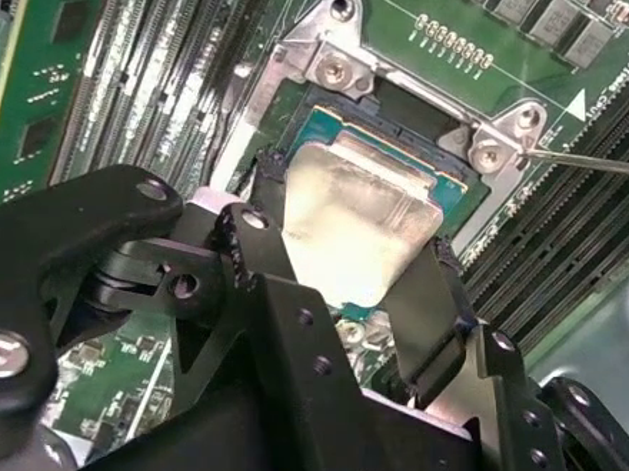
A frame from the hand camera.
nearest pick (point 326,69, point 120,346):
Point 326,69
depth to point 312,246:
151 mm
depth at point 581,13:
131 mm
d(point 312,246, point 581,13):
84 mm
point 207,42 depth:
138 mm
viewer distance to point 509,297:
180 mm
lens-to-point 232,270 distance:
101 mm
